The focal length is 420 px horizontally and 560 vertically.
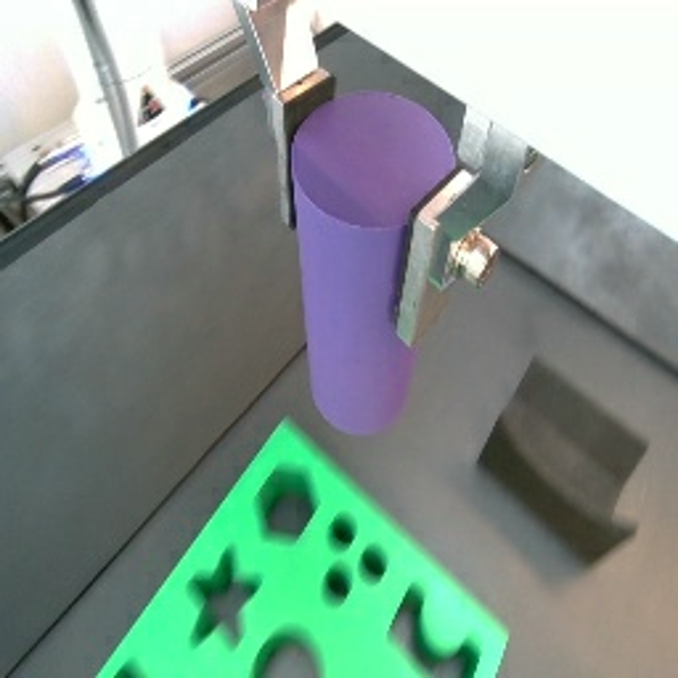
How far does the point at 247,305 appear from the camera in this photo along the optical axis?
0.449 metres

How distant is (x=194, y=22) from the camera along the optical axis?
0.894 meters

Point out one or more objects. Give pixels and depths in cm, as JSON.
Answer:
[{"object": "green board", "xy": [252, 570], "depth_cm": 33.3}, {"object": "tall purple cylinder", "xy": [361, 279], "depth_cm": 13.1}]

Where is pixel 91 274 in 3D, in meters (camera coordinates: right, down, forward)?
(-0.214, -0.046, 0.368)

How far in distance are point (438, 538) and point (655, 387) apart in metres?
0.295

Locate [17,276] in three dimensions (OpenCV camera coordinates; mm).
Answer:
(-260, -41, 340)

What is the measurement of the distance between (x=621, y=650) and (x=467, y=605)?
0.149 m

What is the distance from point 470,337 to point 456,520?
0.173 metres

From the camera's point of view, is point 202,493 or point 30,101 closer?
point 202,493

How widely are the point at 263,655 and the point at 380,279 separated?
28.3 cm

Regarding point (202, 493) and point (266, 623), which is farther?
point (202, 493)

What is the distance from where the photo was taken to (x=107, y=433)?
0.377 meters

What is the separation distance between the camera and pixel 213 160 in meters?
0.424

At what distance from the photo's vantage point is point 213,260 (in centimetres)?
42.7

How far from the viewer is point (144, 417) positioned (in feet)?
1.293

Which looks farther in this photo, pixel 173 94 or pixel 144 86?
pixel 173 94

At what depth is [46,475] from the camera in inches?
13.86

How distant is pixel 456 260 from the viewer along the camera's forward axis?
0.113 m
